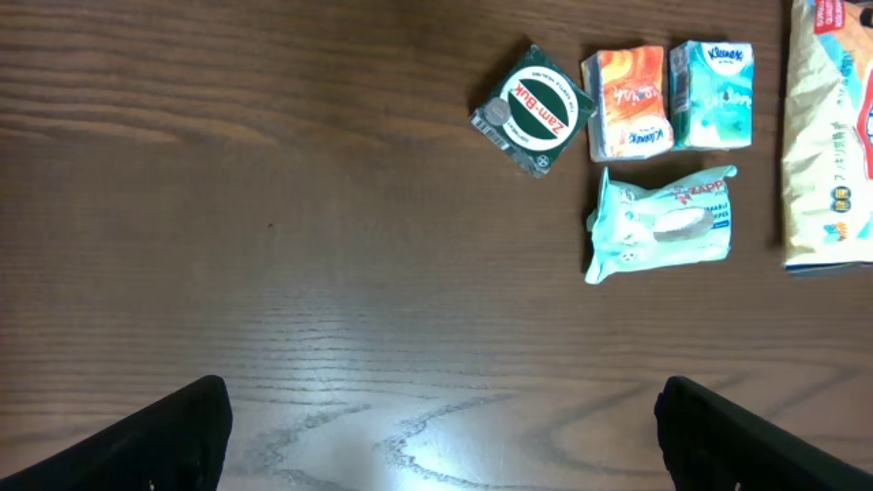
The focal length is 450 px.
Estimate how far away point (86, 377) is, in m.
0.285
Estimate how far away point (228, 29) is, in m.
0.286
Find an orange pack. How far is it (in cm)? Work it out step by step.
Pixel: (622, 74)
Edges: (622, 51), (633, 157)
Size in pixels = sqrt((633 - 622)**2 + (157 - 51)**2) = 107 px
Physical size ~ 7.2 cm
Distance from the camera = focal length * physical size / size in pixels = 450 * 7.2 / 107 = 30.3 cm
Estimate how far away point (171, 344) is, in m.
0.292
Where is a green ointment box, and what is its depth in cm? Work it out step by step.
Pixel: (535, 113)
Edges: (503, 149), (568, 76)
Size in pixels = sqrt((568 - 503)**2 + (149 - 76)**2) = 98 px
Physical size ~ 6.5 cm
Distance from the camera = focal length * physical size / size in pixels = 450 * 6.5 / 98 = 29.8 cm
